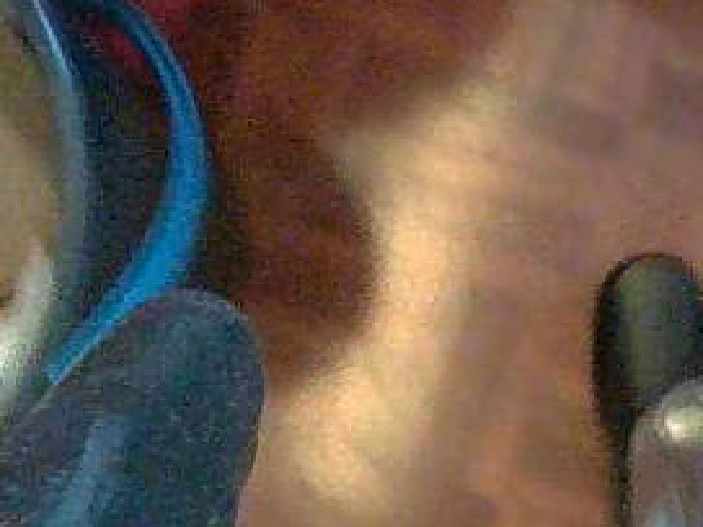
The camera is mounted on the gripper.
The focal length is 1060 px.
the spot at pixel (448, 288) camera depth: 64 centimetres
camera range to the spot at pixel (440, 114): 64 centimetres
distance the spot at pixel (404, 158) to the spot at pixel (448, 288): 8 centimetres
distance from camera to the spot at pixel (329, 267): 65 centimetres
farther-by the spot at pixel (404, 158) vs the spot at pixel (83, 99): 25 centimetres
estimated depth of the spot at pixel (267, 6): 66 centimetres
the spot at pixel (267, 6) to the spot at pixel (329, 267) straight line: 16 centimetres
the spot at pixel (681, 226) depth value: 61 centimetres
